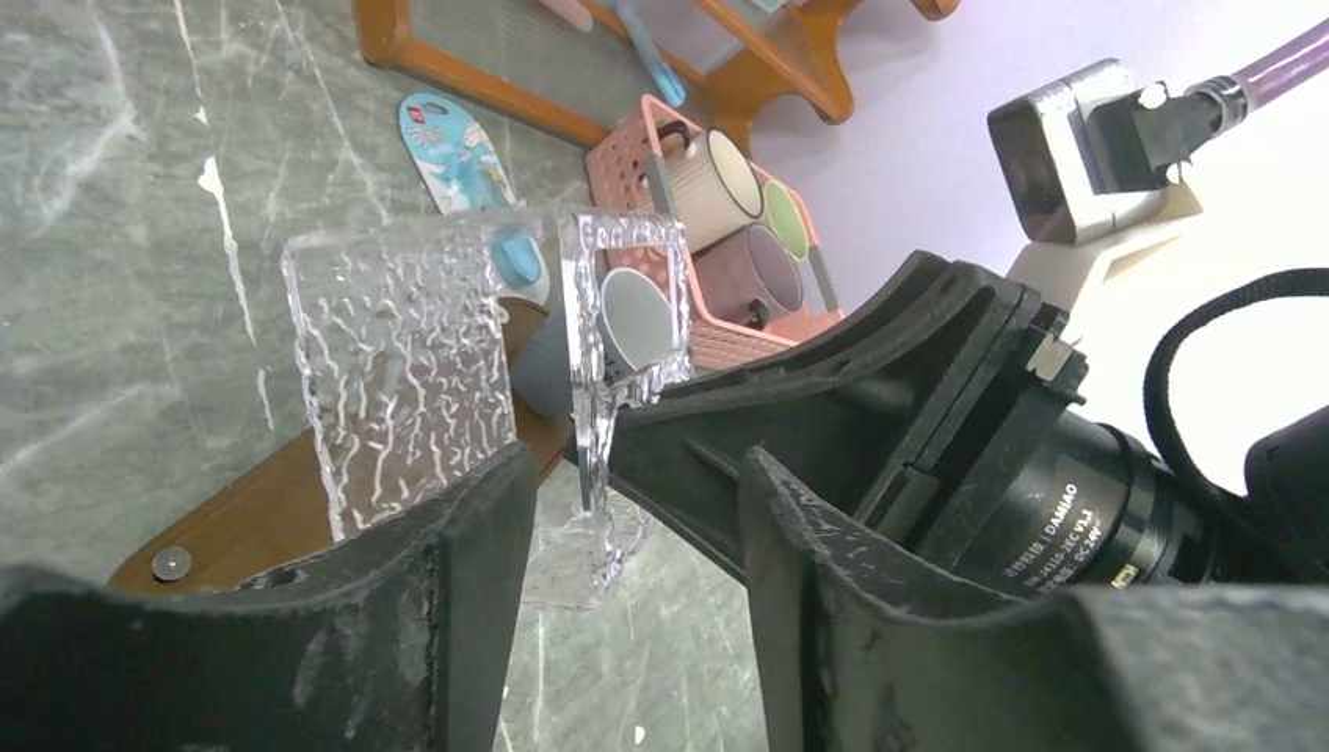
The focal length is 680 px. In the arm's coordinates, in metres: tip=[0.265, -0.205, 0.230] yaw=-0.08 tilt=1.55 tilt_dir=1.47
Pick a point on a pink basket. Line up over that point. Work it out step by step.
Pink basket: at (731, 345)
Going straight down, the gripper lands at: (224, 641)
Error right in the picture ≈ 0.268 m
Error up in the picture ≈ 0.288 m
Picture right, in the arm's axes = (cos(yaw), sin(yaw)) = (cos(-0.08), sin(-0.08)) = (0.997, -0.080)
Picture up, in the arm's axes = (-sin(yaw), cos(yaw)) = (0.080, 0.997)
Move = error right × picture right + error up × picture up = 0.268 × (0.997, -0.080) + 0.288 × (0.080, 0.997) = (0.290, 0.266) m
Target = tip + move = (0.265, -0.205) + (0.290, 0.266) = (0.555, 0.061) m
Distance to move = √(0.290² + 0.266²) = 0.394 m
Lined up to begin with (within 0.02 m)? 0.394 ≥ 0.02, so no
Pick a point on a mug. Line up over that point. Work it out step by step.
Mug: at (629, 298)
Going straight down, the gripper lands at: (224, 641)
Error right in the picture ≈ 0.102 m
Error up in the picture ≈ 0.192 m
Picture right, in the arm's axes = (cos(yaw), sin(yaw)) = (cos(-0.08), sin(-0.08)) = (0.997, -0.080)
Picture up, in the arm's axes = (-sin(yaw), cos(yaw)) = (0.080, 0.997)
Move = error right × picture right + error up × picture up = 0.102 × (0.997, -0.080) + 0.192 × (0.080, 0.997) = (0.117, 0.183) m
Target = tip + move = (0.265, -0.205) + (0.117, 0.183) = (0.382, -0.022) m
Distance to move = √(0.117² + 0.183²) = 0.217 m
Lined up to begin with (within 0.02 m)? 0.217 ≥ 0.02, so no
